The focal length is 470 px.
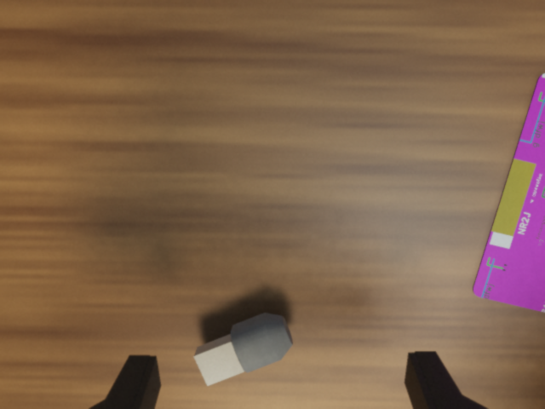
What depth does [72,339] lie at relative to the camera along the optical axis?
0.184 metres

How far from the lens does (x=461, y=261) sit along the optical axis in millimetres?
179

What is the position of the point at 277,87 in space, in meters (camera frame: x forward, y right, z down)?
(0.170, 0.002, -0.043)

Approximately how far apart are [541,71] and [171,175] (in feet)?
0.459

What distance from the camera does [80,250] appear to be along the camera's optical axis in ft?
0.587

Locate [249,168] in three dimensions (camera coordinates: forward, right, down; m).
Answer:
(0.174, -0.009, -0.013)

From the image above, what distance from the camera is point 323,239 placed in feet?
0.584

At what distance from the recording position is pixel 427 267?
0.180m

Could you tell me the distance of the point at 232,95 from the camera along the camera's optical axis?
0.171 m

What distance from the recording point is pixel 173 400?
7.39 inches

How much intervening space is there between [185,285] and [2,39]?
0.111 m

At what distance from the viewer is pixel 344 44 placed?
0.168 metres

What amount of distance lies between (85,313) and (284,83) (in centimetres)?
11.7

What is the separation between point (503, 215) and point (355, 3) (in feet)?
0.311

